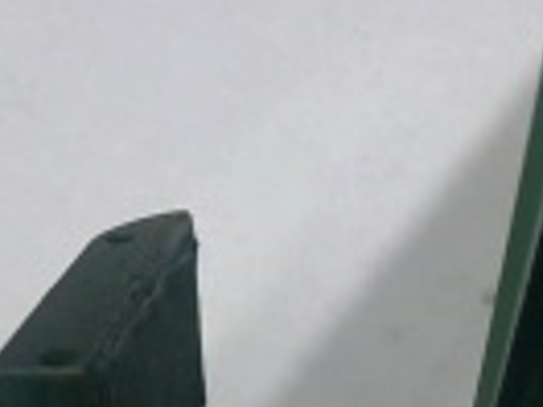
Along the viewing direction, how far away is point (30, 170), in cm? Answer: 20.8 cm
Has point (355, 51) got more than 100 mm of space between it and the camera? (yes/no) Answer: Yes
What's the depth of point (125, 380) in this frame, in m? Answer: 0.081 m
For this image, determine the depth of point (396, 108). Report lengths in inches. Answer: 7.8 in
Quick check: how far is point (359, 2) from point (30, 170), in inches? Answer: 3.5 in
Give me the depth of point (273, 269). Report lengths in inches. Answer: 7.0 in
